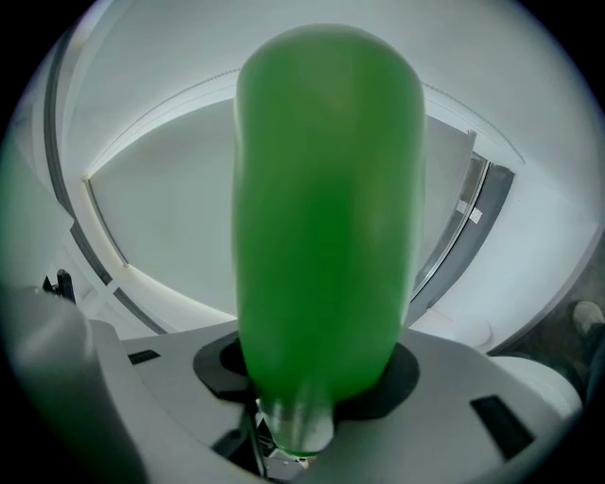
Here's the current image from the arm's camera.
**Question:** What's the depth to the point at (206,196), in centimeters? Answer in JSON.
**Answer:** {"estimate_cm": 27.3}

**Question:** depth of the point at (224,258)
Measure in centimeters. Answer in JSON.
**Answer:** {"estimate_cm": 37.5}

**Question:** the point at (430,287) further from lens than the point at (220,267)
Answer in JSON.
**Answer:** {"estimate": true}

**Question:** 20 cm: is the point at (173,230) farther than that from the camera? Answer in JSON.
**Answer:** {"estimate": true}

